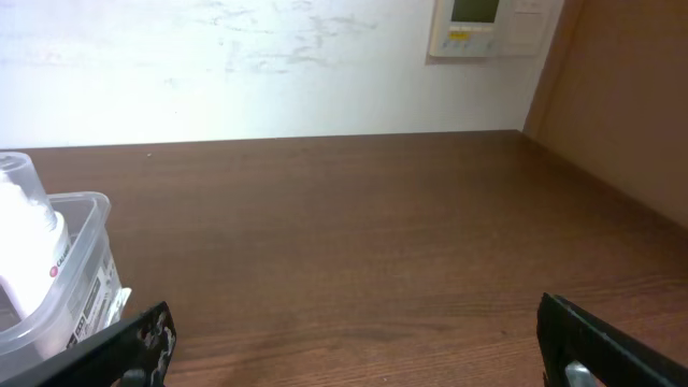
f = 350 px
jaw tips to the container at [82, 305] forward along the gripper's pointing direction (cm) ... 9.3
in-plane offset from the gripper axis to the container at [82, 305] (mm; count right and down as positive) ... -162, 82
